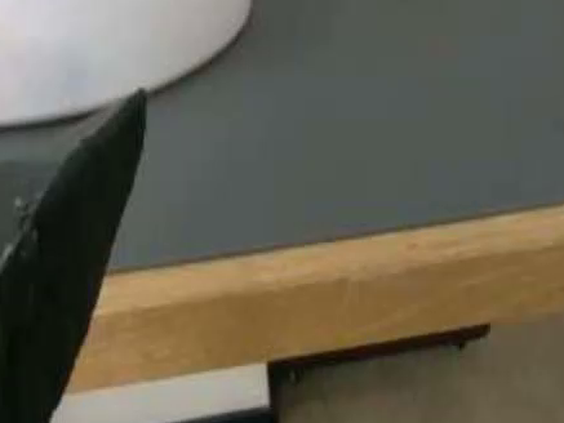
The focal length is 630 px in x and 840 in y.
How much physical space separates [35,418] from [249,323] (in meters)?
0.114

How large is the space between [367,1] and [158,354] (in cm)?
20.8

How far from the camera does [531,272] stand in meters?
0.207

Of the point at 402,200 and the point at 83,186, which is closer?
the point at 83,186

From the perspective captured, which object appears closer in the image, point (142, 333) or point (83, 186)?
point (83, 186)

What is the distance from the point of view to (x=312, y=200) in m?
0.219

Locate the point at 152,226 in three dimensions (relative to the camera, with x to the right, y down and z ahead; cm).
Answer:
(-4.2, 0.3, 21.5)

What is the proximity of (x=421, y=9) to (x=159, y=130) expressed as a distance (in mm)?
158

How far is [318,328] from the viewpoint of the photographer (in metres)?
0.207

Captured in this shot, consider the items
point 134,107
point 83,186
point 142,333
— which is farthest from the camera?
point 142,333

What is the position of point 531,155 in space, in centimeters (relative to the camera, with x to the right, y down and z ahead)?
(9.3, -1.6, 22.8)

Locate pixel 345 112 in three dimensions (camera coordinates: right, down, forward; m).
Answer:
(0.027, -0.031, 0.260)

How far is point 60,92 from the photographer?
266 mm

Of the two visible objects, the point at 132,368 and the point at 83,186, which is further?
the point at 132,368

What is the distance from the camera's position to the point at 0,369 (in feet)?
0.280

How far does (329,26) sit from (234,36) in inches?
1.96

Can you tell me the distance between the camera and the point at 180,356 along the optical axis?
0.208 m

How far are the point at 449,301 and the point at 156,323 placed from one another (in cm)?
9.4

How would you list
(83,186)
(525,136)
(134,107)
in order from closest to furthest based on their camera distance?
1. (83,186)
2. (134,107)
3. (525,136)

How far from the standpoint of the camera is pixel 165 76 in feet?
0.912

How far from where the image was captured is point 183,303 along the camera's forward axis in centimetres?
20.0

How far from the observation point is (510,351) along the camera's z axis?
4.079 feet

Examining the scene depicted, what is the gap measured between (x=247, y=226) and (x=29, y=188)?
4.66 inches
